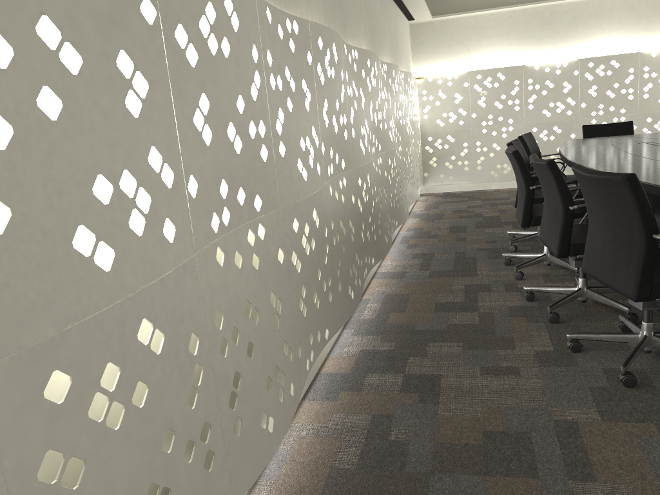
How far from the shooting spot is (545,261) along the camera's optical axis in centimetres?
347

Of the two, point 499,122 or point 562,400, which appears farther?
point 499,122

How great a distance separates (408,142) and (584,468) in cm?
414

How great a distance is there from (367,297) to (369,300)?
0.05m

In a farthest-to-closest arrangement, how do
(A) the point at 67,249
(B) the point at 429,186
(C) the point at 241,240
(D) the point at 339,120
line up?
(B) the point at 429,186 > (D) the point at 339,120 > (C) the point at 241,240 > (A) the point at 67,249

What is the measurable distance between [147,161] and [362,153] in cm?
215

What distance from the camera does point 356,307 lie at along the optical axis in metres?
2.80

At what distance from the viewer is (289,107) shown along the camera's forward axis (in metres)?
2.17

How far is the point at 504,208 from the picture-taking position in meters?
5.66

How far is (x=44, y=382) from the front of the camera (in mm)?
805

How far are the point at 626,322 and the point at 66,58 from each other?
7.56 ft

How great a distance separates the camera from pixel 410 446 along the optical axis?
1.79 metres

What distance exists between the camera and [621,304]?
2580mm

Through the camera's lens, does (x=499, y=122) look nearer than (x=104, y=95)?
No

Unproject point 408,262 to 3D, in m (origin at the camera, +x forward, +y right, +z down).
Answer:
(4.00, 0.55, 0.10)

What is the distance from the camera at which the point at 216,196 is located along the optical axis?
142 centimetres

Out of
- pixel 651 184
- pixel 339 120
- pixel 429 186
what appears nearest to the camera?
pixel 651 184

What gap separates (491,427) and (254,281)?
91 cm

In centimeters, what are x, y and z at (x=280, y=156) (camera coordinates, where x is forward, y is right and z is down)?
(184, -16, -29)

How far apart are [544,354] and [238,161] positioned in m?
1.53

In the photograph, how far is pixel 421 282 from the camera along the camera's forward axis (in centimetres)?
349

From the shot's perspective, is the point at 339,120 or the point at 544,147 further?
the point at 544,147

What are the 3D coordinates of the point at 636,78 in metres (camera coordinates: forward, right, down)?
(6.23, 3.34, -1.84)
